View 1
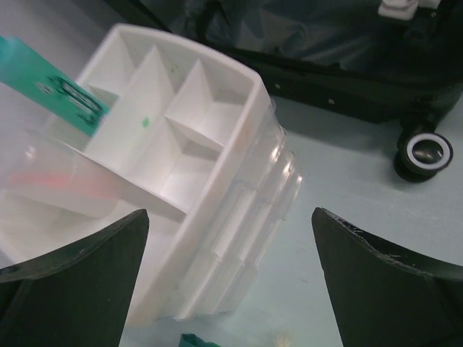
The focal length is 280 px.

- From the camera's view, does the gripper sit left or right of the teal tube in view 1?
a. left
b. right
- b. right
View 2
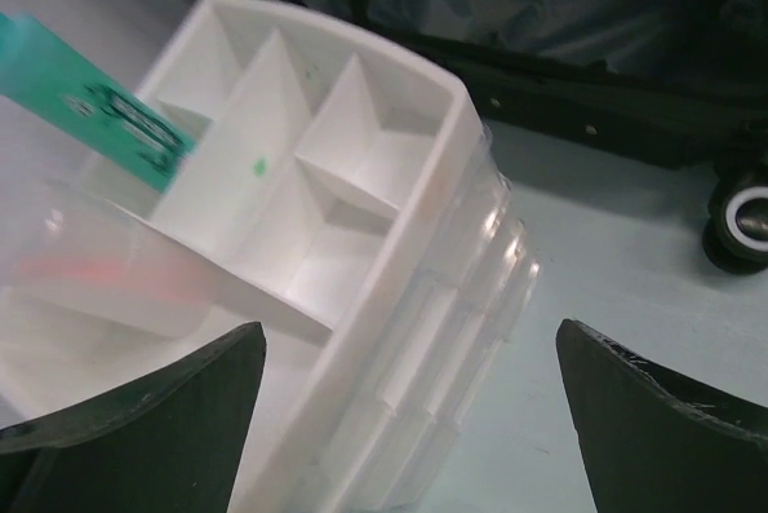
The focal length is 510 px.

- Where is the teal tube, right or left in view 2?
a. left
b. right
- a. left
